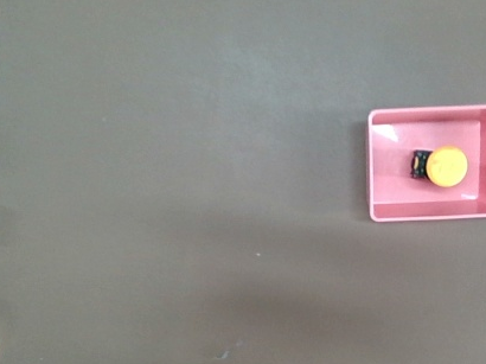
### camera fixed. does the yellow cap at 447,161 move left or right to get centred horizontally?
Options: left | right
left

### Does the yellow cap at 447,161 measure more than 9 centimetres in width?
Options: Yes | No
No

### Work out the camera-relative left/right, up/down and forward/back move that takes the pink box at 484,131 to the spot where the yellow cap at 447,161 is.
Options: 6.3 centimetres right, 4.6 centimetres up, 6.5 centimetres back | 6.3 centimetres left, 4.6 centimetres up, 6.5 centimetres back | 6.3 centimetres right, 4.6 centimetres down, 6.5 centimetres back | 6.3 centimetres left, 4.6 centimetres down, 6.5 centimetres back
6.3 centimetres left, 4.6 centimetres down, 6.5 centimetres back

